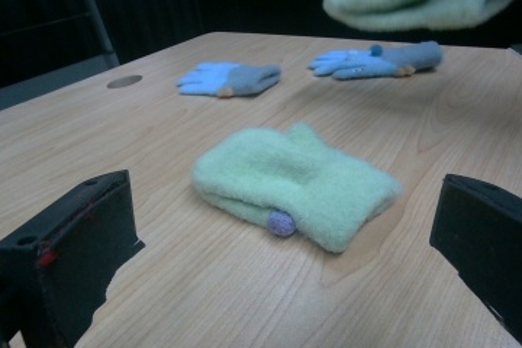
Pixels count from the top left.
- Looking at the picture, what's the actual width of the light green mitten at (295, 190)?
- About 4.1 inches.
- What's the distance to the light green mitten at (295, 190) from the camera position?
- About 6.9 inches.
